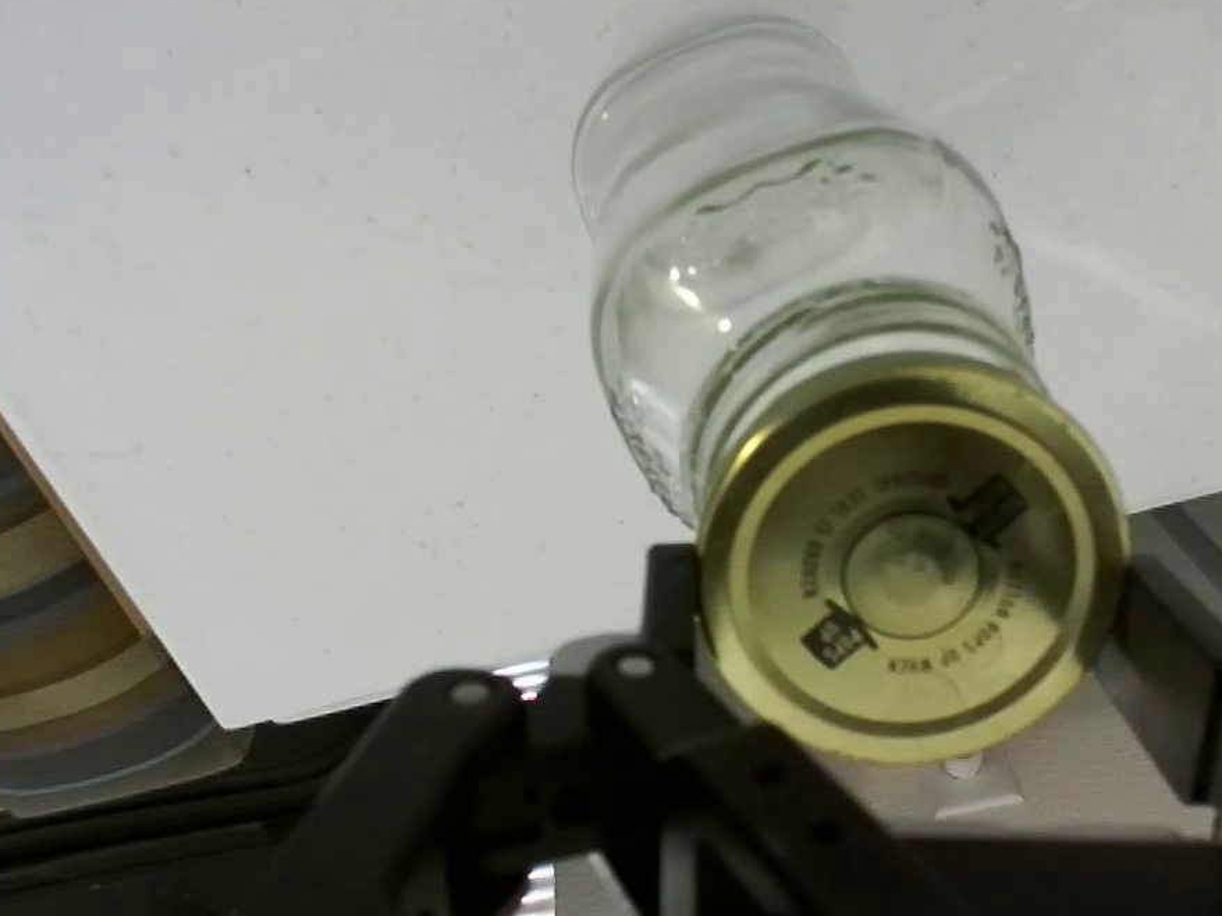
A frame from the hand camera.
Prompt: Tell me the distance from the camera to the lid.
a) 155 millimeters
b) 308 millimeters
c) 78 millimeters
Response: a) 155 millimeters

Prompt: How wide is the lid where the fingers would close on it?
a) 63 millimeters
b) 116 millimeters
Response: a) 63 millimeters

